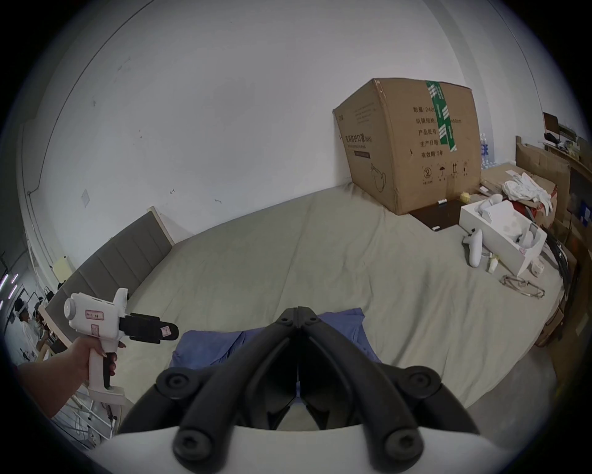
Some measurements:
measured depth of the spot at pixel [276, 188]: 112.5 centimeters
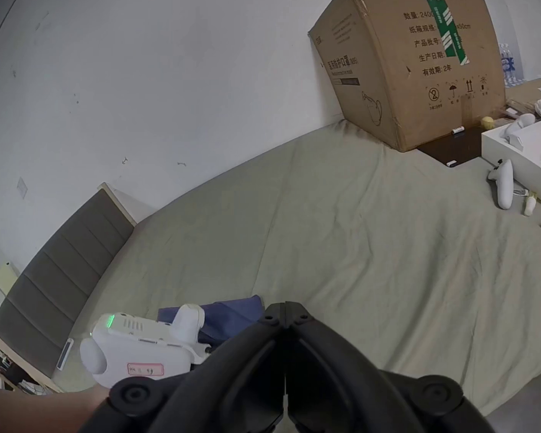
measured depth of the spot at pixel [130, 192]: 126.0 centimeters
